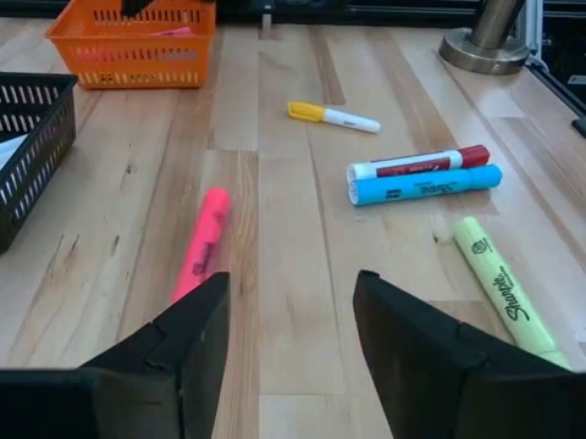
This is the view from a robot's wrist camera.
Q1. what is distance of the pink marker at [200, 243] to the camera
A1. About 24.4 cm from the camera.

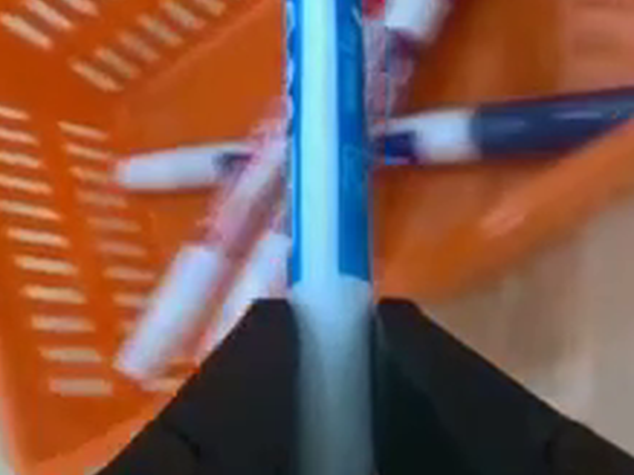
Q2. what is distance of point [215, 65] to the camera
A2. About 23.3 cm from the camera.

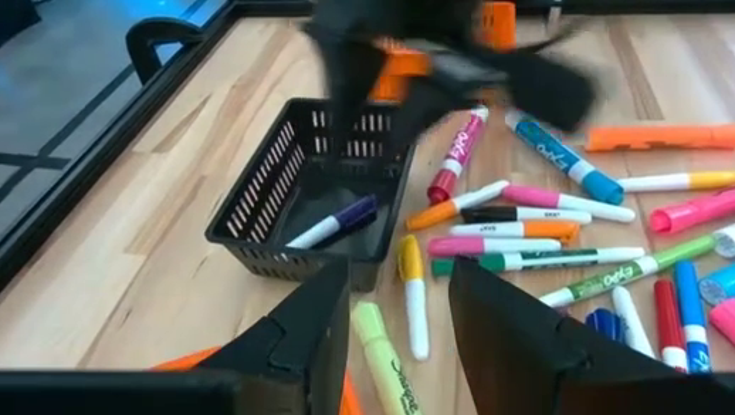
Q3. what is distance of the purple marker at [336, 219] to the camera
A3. About 32.4 cm from the camera.

